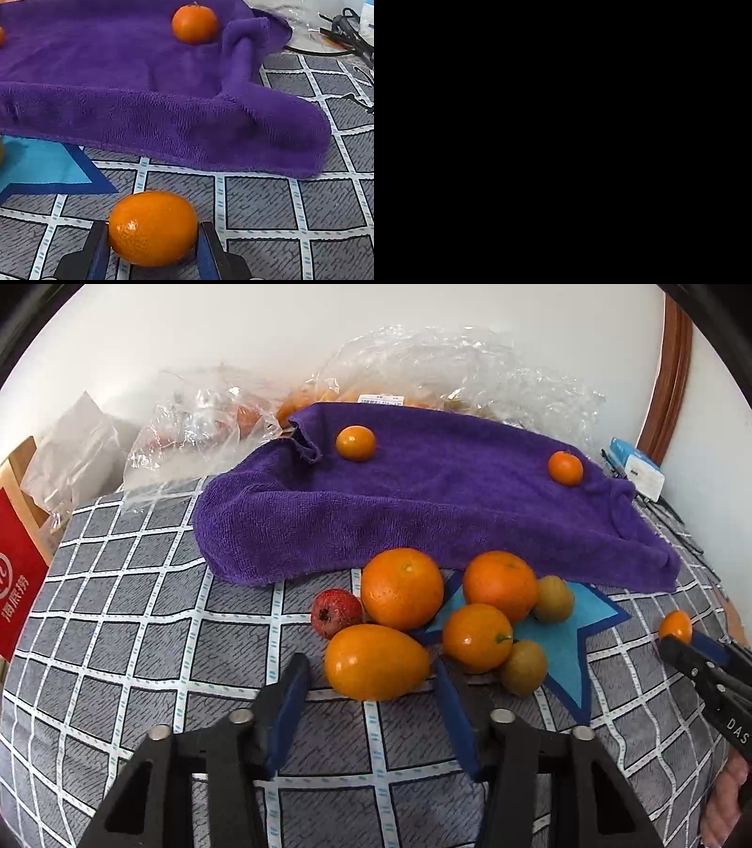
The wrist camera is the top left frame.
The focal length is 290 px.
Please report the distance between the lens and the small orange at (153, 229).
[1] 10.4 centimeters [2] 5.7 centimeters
[1]
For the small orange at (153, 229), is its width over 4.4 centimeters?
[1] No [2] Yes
[1]
